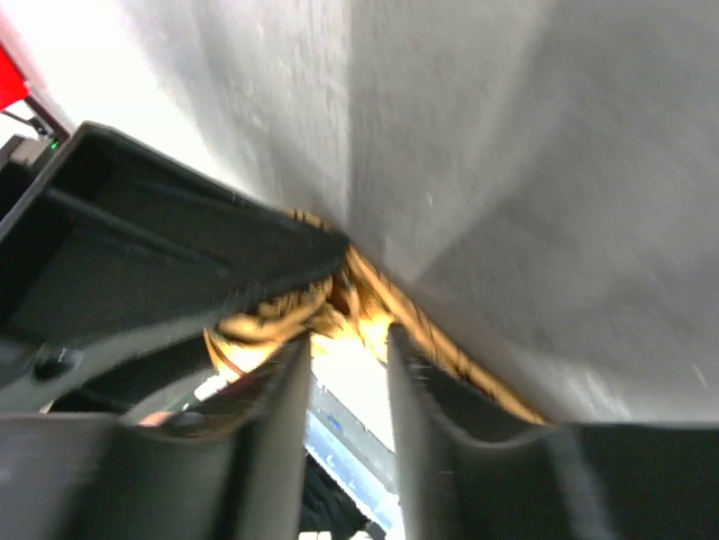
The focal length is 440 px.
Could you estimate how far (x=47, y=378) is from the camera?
3.96 inches

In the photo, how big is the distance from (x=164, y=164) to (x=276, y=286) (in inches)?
1.91

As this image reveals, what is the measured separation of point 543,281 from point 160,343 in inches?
3.67

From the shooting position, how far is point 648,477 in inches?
1.25

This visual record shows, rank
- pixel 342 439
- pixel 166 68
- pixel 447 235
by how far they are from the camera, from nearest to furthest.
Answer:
pixel 447 235
pixel 166 68
pixel 342 439

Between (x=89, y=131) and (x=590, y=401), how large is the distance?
14.6 centimetres

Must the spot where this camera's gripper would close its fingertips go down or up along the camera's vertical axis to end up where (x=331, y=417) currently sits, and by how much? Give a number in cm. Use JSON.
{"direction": "down", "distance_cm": 10.1}

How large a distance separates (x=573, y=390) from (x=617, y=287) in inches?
1.48

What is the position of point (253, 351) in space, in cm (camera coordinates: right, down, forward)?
(-3.2, 2.3, 13.2)

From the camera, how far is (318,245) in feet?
0.429

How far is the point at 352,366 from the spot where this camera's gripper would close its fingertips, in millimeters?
83

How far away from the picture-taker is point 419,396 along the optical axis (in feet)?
0.288

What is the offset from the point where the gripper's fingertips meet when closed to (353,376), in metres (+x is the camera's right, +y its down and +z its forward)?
(0.000, 0.036, 0.091)

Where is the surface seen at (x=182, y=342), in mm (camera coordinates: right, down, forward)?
(-62, 24, 153)

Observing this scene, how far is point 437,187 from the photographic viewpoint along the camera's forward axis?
90 millimetres

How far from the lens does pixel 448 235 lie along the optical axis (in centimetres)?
9.8

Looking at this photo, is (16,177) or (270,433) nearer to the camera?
(270,433)

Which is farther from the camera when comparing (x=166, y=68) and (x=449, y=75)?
(x=166, y=68)

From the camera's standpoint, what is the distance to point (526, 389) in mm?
116

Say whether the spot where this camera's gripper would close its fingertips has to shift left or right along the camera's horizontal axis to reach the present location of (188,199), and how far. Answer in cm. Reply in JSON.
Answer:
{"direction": "left", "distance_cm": 4.7}

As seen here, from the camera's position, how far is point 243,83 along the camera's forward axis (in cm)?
12.2

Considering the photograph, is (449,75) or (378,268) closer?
(449,75)

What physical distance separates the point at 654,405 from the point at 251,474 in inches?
3.03

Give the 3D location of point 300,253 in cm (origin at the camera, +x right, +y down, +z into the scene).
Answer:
(-1.7, -0.6, 12.8)

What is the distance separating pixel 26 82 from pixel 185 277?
48.0 centimetres

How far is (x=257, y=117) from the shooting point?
0.421ft

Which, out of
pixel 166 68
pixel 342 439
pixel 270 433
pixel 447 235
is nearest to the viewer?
pixel 270 433
